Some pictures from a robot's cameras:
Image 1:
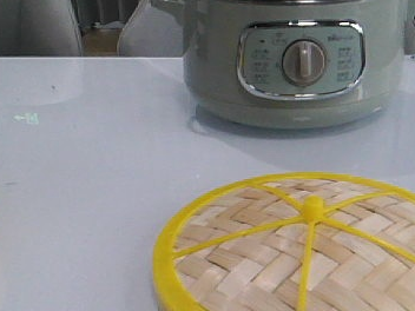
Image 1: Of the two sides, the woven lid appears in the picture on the right.
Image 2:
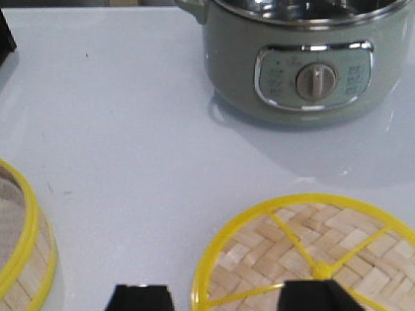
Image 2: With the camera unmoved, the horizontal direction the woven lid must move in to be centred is left.
